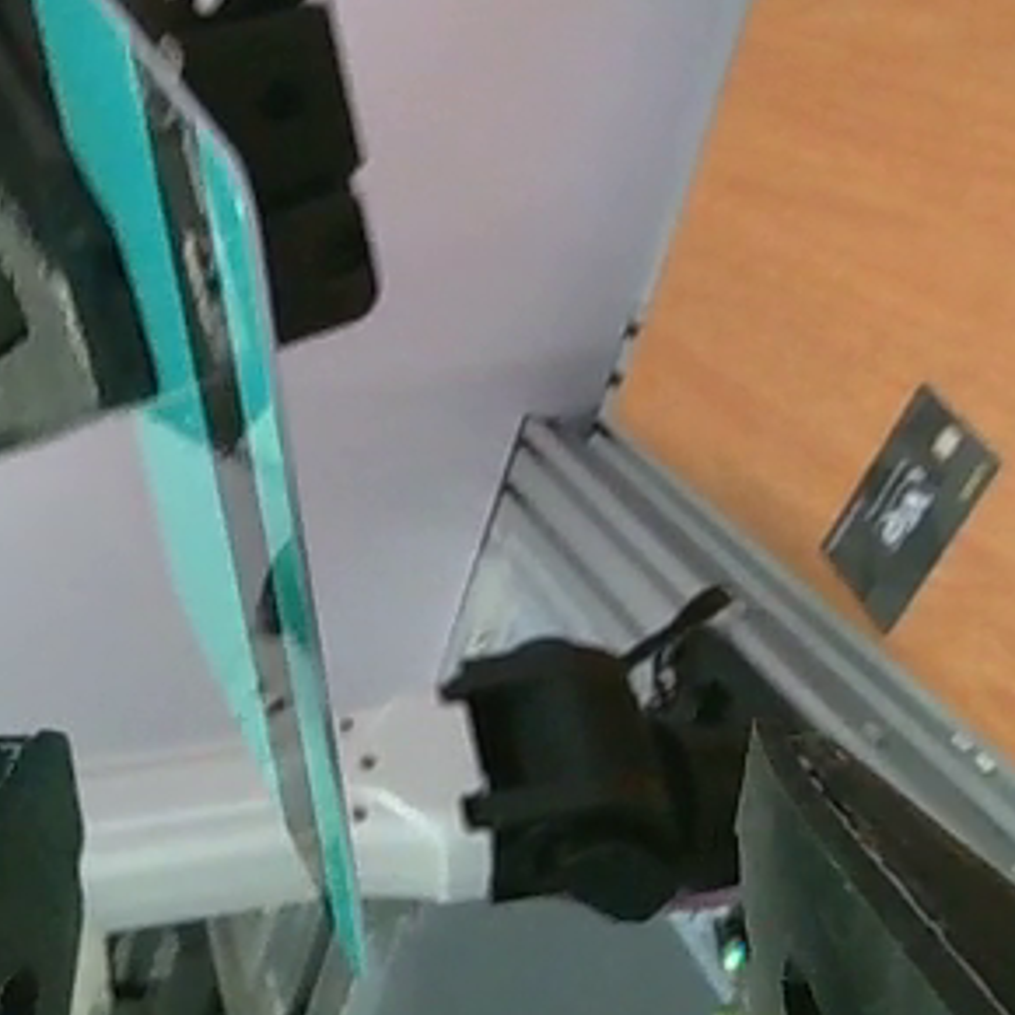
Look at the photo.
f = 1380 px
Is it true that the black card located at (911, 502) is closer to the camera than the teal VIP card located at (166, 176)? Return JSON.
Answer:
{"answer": "no"}
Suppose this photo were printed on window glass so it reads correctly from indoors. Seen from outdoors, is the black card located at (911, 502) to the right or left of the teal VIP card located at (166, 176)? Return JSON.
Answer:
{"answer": "left"}
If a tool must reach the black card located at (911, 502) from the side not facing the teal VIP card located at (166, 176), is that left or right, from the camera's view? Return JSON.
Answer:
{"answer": "right"}
